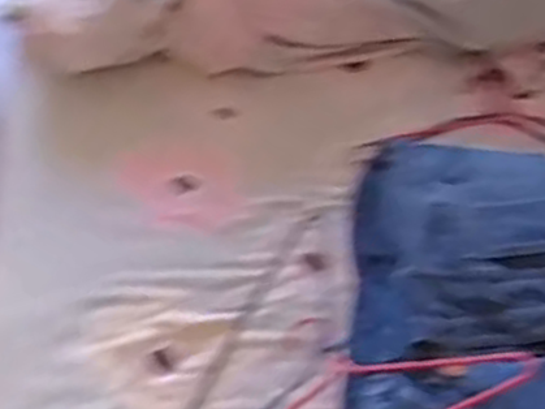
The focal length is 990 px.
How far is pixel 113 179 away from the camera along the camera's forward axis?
4.587 ft

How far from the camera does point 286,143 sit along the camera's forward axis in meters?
1.400

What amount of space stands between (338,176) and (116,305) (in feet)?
1.215

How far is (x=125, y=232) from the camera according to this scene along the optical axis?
4.209 ft

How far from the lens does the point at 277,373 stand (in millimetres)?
1149

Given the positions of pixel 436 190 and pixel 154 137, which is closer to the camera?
pixel 436 190

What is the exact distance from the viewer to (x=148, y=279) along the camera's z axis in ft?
4.029

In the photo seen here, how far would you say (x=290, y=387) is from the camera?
3.729ft

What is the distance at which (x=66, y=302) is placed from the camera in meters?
1.206

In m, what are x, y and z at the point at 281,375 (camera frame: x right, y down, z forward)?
(0.011, 0.197, 1.147)

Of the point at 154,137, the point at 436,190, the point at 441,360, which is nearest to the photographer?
the point at 441,360

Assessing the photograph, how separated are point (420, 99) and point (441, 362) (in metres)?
0.472

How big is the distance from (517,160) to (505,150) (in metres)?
0.025

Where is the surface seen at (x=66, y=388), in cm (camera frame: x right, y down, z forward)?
(-22.6, 20.4, 112.5)

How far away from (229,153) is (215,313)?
283 mm

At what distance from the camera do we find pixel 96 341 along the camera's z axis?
1.172 m

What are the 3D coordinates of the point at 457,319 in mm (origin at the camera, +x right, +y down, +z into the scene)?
(211, 132, 1121)

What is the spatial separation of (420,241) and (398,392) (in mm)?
215

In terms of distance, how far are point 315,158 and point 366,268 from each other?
0.233 metres

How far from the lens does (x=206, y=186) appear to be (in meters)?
1.289

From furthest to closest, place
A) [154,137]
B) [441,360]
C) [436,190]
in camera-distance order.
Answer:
[154,137] > [436,190] > [441,360]

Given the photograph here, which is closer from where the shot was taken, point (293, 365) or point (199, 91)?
point (293, 365)

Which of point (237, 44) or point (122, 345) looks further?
point (237, 44)
